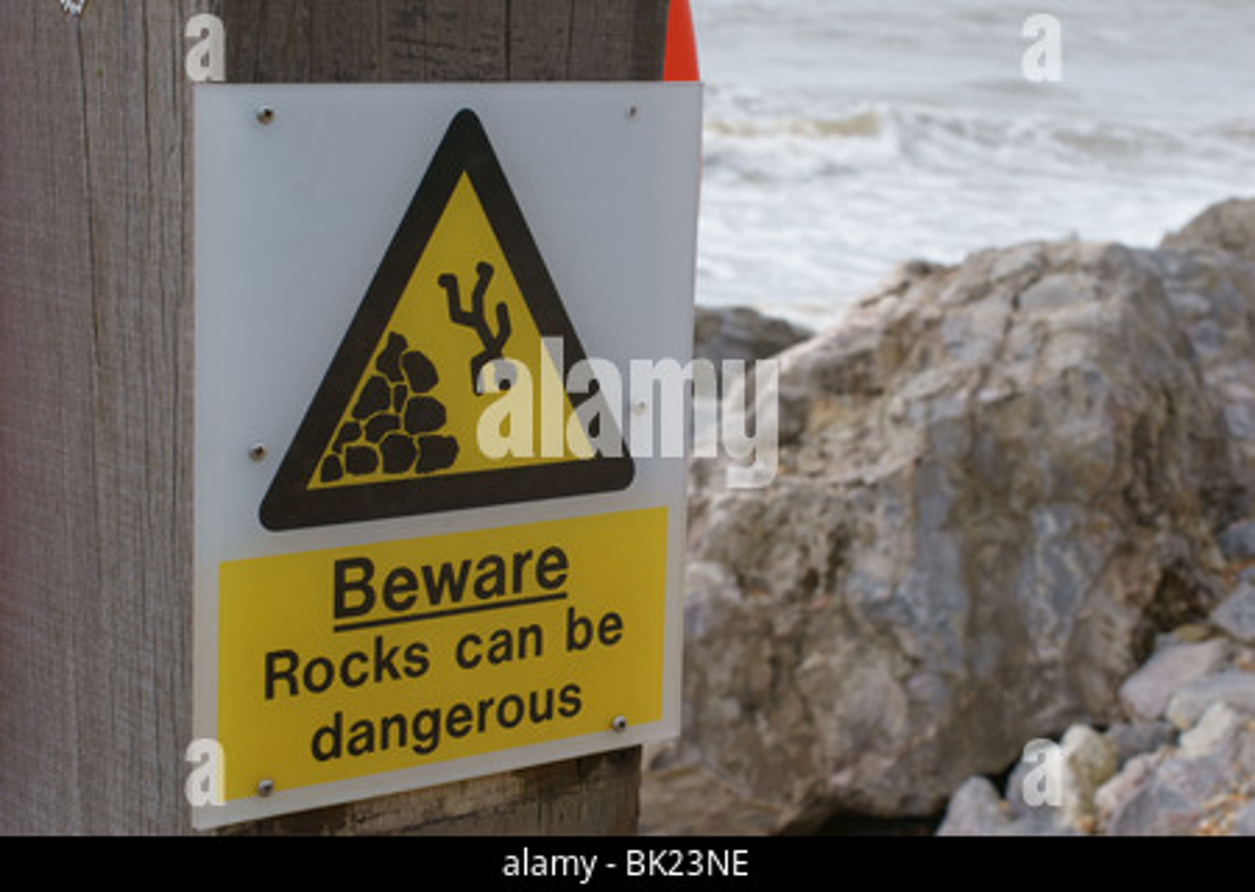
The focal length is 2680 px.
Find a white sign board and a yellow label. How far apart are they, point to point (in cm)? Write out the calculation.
White sign board: at (436, 430), depth ≈ 149.1 cm
Yellow label: at (436, 648), depth ≈ 153.5 cm
Gap across the image ≈ 12.4 cm
Depth gap = 153.5 - 149.1 = 4.4 cm
Straight-line distance = √(gap across the image² + depth gap²) = √(12.4² + 4.4²) = 13.2 cm
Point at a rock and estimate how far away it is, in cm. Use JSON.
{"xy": [957, 533], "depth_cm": 359.6}
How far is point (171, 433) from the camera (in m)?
1.471
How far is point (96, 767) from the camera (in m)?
1.577
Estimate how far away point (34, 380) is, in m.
1.544
